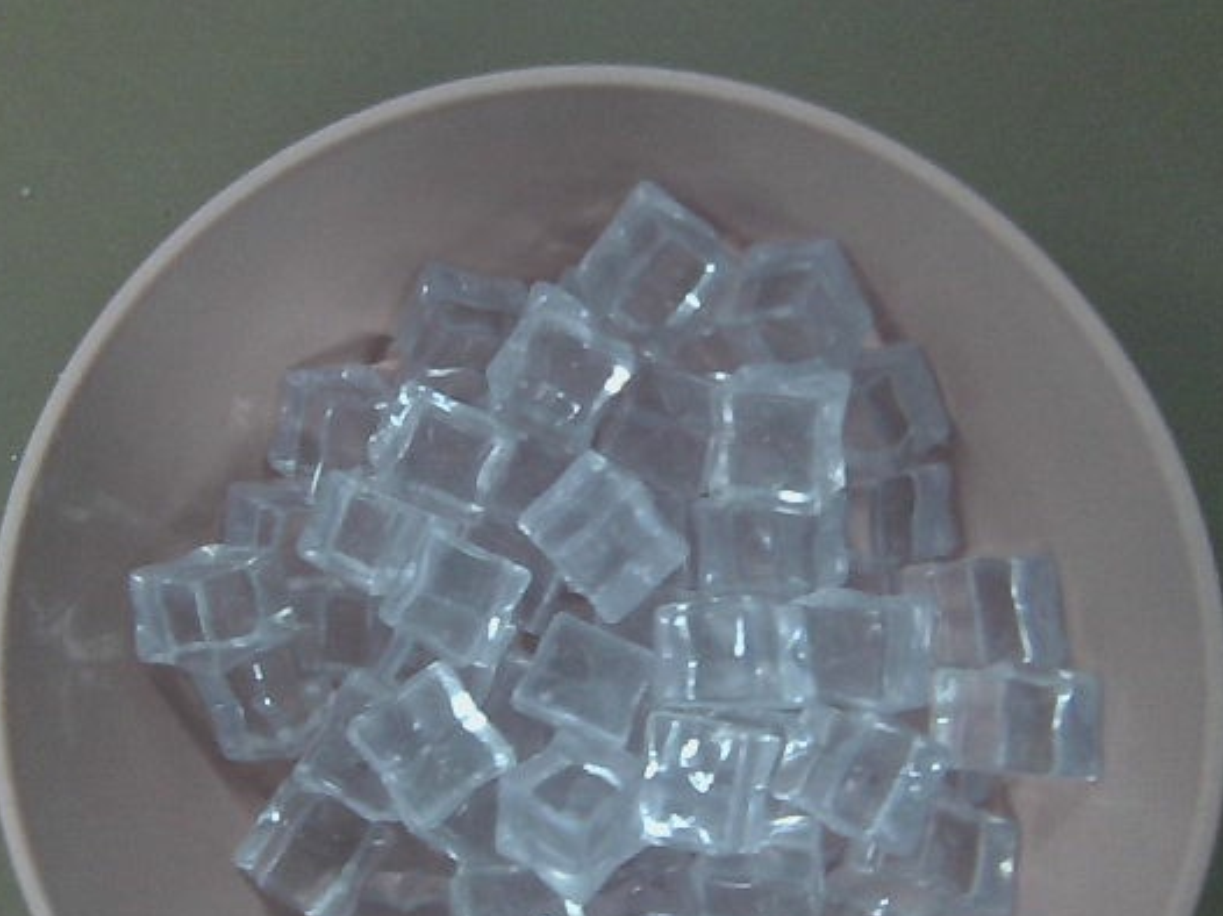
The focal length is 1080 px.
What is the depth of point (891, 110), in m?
0.273
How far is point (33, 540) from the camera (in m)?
0.181
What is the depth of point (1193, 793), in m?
0.169
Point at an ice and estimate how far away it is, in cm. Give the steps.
Location: (1007, 721)
Opposite edges: (1013, 774), (1020, 669)
Size in pixels = sqrt((1020 - 1013)**2 + (774 - 669)**2) = 105 px
Actual size ~ 1.9 cm
Depth = focal length * actual size / size in pixels = 1080 * 1.9 / 105 = 19.5 cm
